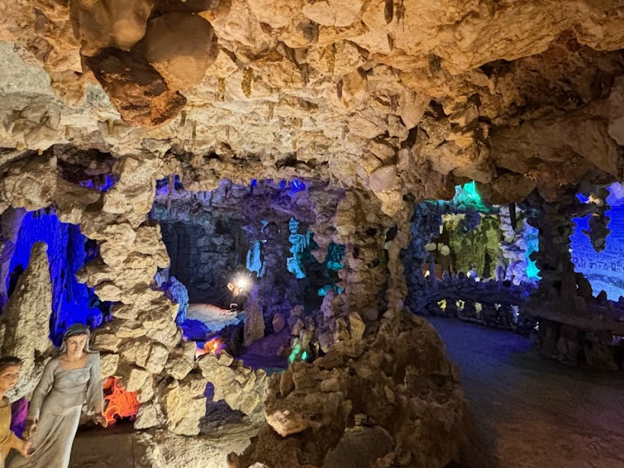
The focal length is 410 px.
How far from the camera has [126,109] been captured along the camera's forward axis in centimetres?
189

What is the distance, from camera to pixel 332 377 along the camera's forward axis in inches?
238

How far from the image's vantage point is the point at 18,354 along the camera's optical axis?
20.9ft

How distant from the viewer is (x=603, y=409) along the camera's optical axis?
7.09 meters

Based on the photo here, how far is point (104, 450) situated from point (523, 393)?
23.2ft

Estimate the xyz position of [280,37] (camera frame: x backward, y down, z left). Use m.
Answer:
(-2.89, -1.44, 0.21)

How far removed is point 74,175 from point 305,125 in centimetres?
431

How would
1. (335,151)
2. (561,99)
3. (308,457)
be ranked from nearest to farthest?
(561,99) < (308,457) < (335,151)

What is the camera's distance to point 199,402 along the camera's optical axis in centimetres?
778

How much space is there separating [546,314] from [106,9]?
1083 centimetres

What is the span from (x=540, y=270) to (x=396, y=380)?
19.9 feet

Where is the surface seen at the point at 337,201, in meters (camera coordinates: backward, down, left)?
(-9.63, -0.82, -0.66)

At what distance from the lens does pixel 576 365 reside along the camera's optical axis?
361 inches

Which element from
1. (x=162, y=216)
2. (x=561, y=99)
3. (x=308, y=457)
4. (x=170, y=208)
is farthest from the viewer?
(x=162, y=216)

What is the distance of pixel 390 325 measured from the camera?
7.85m

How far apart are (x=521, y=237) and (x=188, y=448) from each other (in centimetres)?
1688

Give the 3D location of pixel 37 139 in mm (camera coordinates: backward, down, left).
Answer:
(-5149, -1161, 3137)

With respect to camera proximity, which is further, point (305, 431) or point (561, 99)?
point (305, 431)

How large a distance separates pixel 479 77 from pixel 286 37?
1.95 metres

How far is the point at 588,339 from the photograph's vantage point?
9181 mm

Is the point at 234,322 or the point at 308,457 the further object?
the point at 234,322

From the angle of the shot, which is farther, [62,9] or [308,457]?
[308,457]

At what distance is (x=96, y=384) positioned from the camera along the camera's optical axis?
5.63 metres
